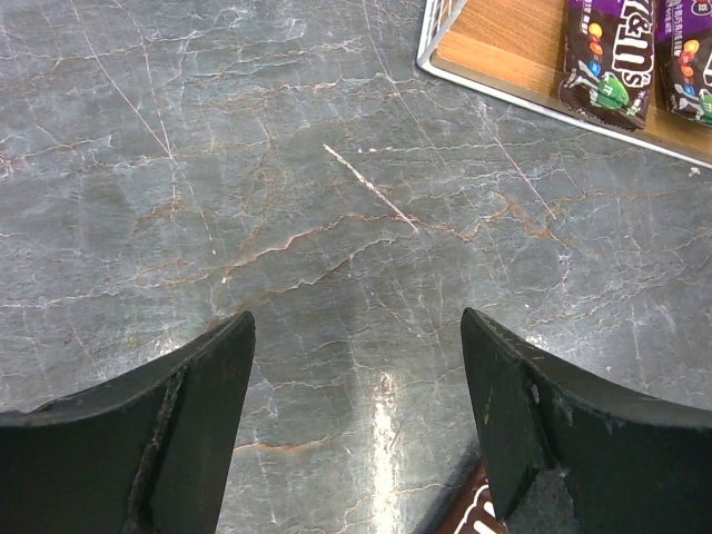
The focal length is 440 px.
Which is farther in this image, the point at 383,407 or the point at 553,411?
the point at 383,407

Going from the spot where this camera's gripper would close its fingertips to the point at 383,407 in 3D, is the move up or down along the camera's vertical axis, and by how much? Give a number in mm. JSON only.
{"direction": "down", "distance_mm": 50}

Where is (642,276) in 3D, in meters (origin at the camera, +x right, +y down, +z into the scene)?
(0.173, 0.005, 0.268)

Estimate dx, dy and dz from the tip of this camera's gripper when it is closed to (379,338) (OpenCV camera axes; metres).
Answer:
(0.011, 0.017, 0.071)

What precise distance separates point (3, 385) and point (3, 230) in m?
0.066

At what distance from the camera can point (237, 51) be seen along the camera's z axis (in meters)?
0.226

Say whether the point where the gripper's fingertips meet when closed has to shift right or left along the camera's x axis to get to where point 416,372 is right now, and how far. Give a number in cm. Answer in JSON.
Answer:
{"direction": "right", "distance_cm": 2.9}

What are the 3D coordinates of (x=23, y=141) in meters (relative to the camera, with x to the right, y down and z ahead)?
(-0.153, -0.057, 0.195)

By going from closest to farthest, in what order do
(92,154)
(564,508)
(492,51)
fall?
1. (564,508)
2. (92,154)
3. (492,51)

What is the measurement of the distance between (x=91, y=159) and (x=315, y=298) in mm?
123

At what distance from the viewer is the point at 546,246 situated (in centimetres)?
25.4

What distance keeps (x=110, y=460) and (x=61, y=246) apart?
0.535 ft

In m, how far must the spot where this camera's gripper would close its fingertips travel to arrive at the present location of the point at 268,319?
0.074

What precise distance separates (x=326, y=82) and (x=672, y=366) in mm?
264

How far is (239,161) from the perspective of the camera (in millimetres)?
217

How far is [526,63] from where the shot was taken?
25.4cm

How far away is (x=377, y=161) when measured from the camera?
9.28 inches

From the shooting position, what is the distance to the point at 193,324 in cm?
20.0

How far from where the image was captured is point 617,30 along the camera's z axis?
25.4 cm

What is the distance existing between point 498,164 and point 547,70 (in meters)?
0.064

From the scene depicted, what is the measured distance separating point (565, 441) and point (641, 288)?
237 millimetres

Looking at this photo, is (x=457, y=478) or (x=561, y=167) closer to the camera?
(x=457, y=478)

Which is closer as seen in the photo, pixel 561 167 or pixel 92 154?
pixel 92 154

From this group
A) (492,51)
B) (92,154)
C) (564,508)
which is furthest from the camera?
(492,51)

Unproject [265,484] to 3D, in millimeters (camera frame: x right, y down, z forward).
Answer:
(-44, 98, 196)

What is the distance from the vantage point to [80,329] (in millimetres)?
188

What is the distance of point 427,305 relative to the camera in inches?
9.04
